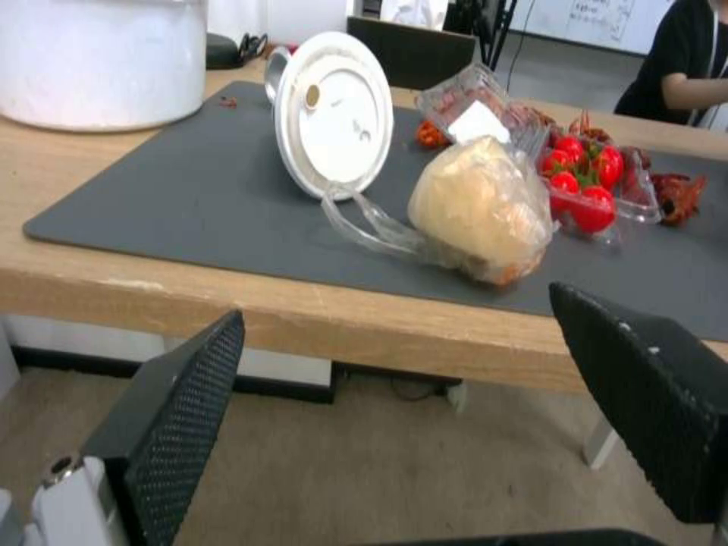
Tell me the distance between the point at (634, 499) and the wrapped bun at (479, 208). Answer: roughly 47.8 inches
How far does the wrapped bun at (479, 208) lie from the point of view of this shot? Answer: roughly 7.8 inches
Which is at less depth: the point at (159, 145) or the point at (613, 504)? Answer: the point at (159, 145)
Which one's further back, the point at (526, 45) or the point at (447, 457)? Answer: the point at (526, 45)
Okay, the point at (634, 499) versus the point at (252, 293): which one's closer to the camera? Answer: the point at (252, 293)
